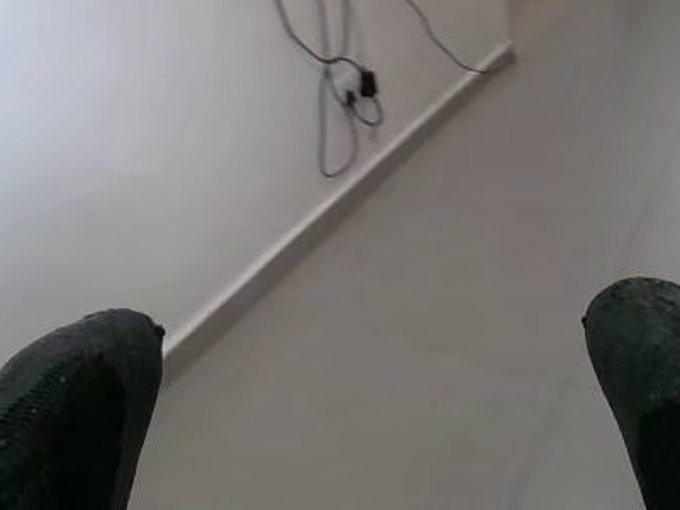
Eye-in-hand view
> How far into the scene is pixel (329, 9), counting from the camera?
roughly 1.534 m
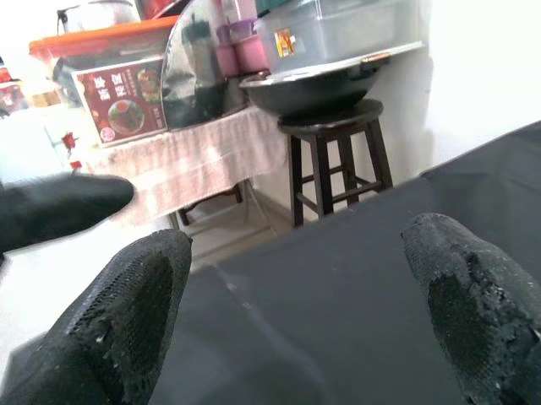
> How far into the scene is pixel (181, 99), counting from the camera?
roughly 0.955 m
